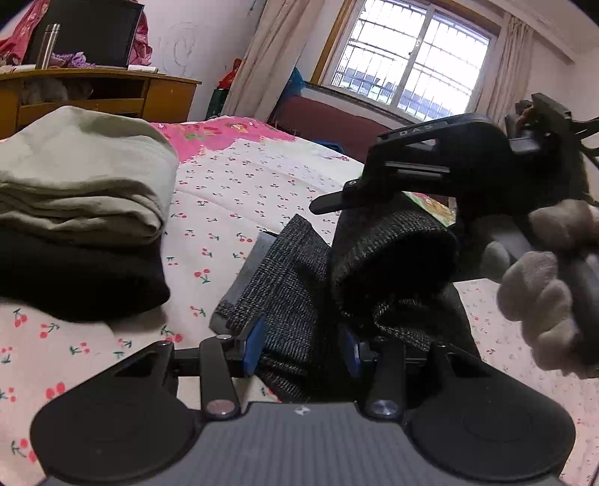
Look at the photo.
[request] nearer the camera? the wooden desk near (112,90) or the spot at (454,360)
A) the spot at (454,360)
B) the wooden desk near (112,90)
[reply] A) the spot at (454,360)
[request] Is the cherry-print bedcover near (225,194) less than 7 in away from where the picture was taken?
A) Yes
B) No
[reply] B) No
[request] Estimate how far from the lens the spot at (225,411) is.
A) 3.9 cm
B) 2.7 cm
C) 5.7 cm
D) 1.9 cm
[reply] C) 5.7 cm
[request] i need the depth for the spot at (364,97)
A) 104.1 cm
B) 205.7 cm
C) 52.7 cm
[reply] B) 205.7 cm
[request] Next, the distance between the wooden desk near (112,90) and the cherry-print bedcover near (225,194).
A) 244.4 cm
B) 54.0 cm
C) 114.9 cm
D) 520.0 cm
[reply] C) 114.9 cm
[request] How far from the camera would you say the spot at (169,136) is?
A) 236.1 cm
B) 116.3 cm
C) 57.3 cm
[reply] C) 57.3 cm
